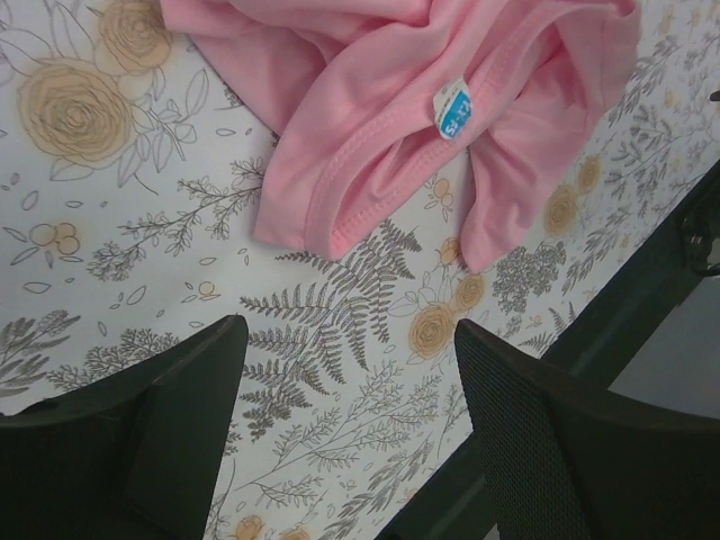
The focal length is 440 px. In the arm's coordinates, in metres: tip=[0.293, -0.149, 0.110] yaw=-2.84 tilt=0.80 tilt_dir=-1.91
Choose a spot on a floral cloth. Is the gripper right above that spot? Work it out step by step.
Floral cloth: at (133, 158)
Spot straight below the gripper: (251, 265)
Gap right in the image ≈ -0.050 m
Gap up in the image ≈ 0.054 m
Image right, in the arm's axes = (cos(yaw), sin(yaw)) = (cos(-2.84), sin(-2.84)) = (-0.955, -0.297)
Image up, in the arm's axes = (-sin(yaw), cos(yaw)) = (0.297, -0.955)
Move = gap right × image right + gap up × image up = -0.050 × (-0.955, -0.297) + 0.054 × (0.297, -0.955) = (0.064, -0.037) m
Target = tip + move = (0.293, -0.149) + (0.064, -0.037) = (0.357, -0.186) m
Length of the move = √(0.064² + (-0.037)²) = 0.074 m
Lined up (within 0.02 m)? 0.074 ≥ 0.02, so no
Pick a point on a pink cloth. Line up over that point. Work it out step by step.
Pink cloth: at (343, 75)
Spot straight below the gripper: (251, 265)
Gap right in the image ≈ 0.032 m
Gap up in the image ≈ 0.089 m
Image right, in the arm's axes = (cos(yaw), sin(yaw)) = (cos(-2.84), sin(-2.84)) = (-0.955, -0.297)
Image up, in the arm's axes = (-sin(yaw), cos(yaw)) = (0.297, -0.955)
Move = gap right × image right + gap up × image up = 0.032 × (-0.955, -0.297) + 0.089 × (0.297, -0.955) = (-0.004, -0.094) m
Target = tip + move = (0.293, -0.149) + (-0.004, -0.094) = (0.289, -0.243) m
Length of the move = √((-0.004)² + (-0.094)²) = 0.094 m
Lined up already (within 0.02 m)? 0.094 ≥ 0.02, so no
